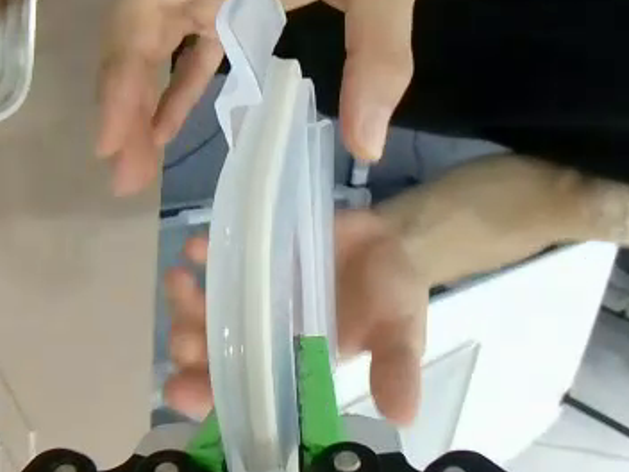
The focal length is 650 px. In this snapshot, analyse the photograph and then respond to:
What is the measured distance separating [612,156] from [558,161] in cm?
4.4

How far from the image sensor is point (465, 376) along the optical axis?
3.871ft

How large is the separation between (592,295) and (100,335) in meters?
1.319

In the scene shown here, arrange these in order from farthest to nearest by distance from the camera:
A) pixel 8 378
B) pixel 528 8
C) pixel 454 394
1. pixel 454 394
2. pixel 8 378
3. pixel 528 8

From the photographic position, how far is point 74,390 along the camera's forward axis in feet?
1.754

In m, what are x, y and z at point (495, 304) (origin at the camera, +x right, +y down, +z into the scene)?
(0.332, 0.125, 1.155)

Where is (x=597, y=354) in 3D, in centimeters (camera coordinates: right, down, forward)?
(155.1, 64.7, 329.3)

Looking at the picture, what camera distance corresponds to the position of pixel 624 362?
3.235 m

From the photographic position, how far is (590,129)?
0.431 m

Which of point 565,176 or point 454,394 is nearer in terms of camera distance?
point 565,176

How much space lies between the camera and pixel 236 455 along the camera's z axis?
116mm

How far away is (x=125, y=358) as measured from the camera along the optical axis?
56.1 centimetres

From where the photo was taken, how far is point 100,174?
485 millimetres

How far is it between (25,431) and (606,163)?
0.520 meters

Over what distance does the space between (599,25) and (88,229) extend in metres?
0.407

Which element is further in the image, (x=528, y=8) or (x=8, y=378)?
(x=8, y=378)

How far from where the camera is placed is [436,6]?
1.573ft

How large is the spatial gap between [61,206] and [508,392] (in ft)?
3.779

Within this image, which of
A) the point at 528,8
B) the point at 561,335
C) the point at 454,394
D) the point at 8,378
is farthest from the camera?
the point at 561,335

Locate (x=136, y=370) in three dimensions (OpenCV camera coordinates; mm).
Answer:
(-163, 124, 573)

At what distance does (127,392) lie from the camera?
22.64 inches

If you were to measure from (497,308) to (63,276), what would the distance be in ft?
2.864
